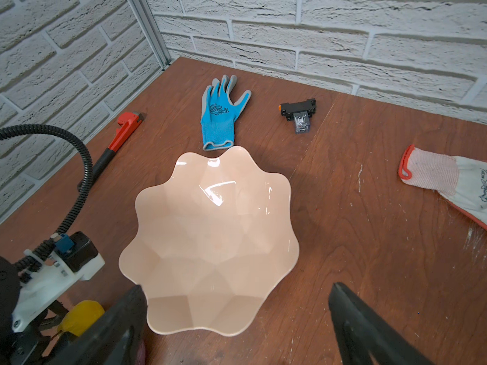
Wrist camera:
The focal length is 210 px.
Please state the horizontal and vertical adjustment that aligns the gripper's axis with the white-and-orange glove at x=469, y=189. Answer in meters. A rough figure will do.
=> It's 0.34 m right and 0.06 m down in the gripper's frame.
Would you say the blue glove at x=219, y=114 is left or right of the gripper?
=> Left!
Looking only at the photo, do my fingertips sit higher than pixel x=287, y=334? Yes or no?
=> Yes.
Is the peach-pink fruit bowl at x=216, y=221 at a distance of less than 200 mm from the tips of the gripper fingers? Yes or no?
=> No.
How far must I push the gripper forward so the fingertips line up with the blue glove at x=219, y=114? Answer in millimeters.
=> 432 mm forward.
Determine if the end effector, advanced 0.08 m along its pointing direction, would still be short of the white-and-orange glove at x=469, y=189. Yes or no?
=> Yes.
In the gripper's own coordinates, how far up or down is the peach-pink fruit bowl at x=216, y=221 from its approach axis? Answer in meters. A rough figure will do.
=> The TCP, moving up or down in the gripper's own frame to center on the peach-pink fruit bowl at x=216, y=221, needs to go 0.13 m down.
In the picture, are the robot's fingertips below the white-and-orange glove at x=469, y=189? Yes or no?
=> Yes.
